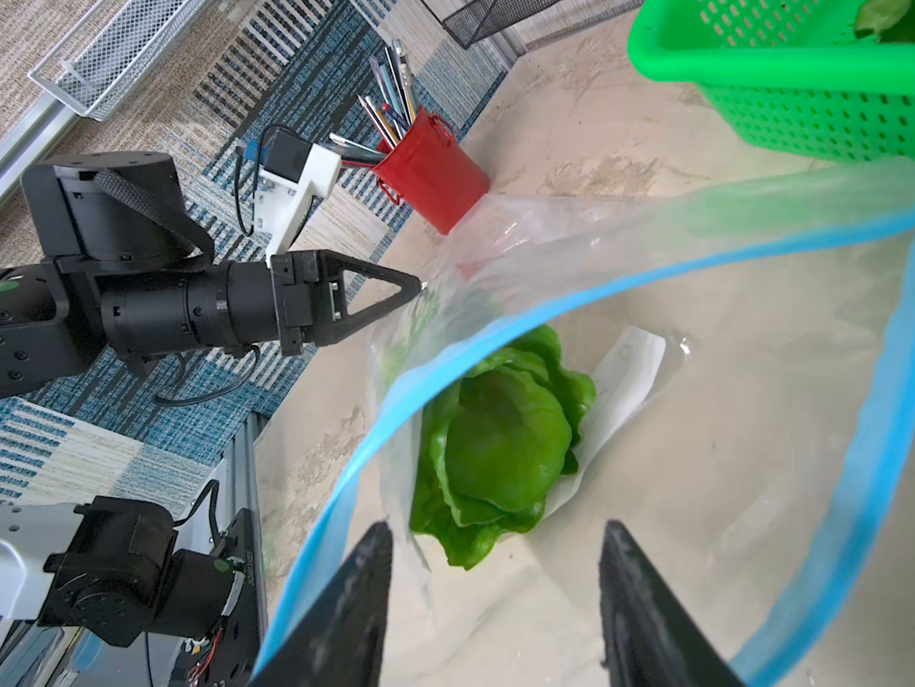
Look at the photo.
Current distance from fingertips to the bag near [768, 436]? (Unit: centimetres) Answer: 15.7
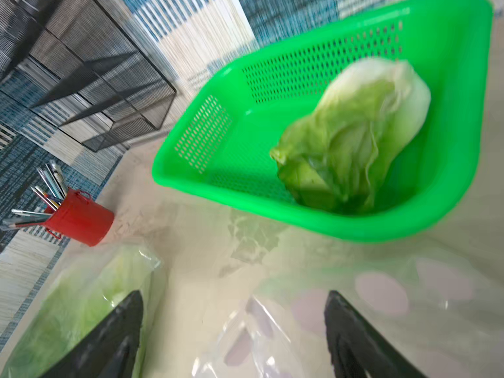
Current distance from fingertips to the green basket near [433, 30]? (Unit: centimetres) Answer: 31.0
